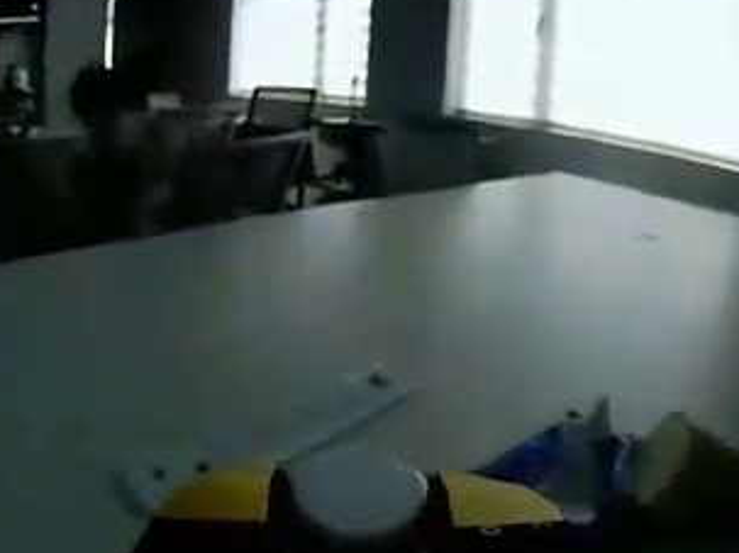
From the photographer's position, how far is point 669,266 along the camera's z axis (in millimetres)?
749

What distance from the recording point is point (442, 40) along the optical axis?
262.0 cm

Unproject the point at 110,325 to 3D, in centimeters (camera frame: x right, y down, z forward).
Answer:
(-30.3, 6.3, 55.2)

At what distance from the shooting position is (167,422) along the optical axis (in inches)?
16.11

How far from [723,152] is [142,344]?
7.237 feet

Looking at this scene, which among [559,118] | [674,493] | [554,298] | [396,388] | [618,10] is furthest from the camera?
[559,118]

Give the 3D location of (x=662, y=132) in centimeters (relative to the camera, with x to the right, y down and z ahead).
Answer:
(129.6, -61.2, 195.8)

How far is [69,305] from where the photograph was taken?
23.00 inches

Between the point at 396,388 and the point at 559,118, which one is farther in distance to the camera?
the point at 559,118

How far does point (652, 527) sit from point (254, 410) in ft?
1.09

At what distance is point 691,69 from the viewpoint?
176.2cm

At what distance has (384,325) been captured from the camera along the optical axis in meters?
0.58

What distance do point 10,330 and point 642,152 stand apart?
2.30 meters

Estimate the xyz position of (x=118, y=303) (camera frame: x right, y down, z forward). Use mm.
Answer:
(-320, 40, 605)

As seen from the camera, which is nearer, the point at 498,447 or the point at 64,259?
the point at 498,447

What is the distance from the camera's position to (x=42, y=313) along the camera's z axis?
1.844 feet

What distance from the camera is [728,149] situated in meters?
1.74

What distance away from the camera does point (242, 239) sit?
2.710 ft

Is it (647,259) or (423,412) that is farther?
(647,259)

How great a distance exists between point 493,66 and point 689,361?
2.41m

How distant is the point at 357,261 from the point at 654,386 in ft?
1.45

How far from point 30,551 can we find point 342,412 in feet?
0.93

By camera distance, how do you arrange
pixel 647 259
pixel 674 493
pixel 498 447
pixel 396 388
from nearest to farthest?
pixel 674 493 → pixel 498 447 → pixel 396 388 → pixel 647 259
